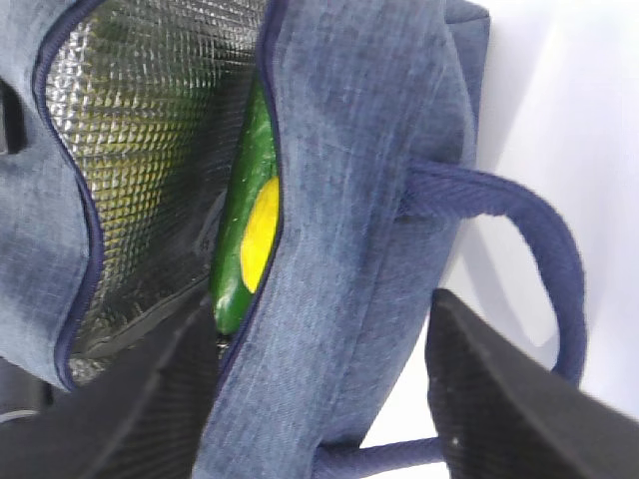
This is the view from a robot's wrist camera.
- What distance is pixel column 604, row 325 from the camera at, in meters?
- It's 0.206 meters away.
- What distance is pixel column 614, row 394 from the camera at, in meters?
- It's 0.199 meters away.
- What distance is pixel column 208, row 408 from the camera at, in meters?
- It's 0.111 meters away.
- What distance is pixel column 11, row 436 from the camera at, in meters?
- It's 0.065 meters away.
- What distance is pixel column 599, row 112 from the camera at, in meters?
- It's 0.220 meters away.
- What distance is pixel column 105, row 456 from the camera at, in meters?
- It's 0.061 meters away.
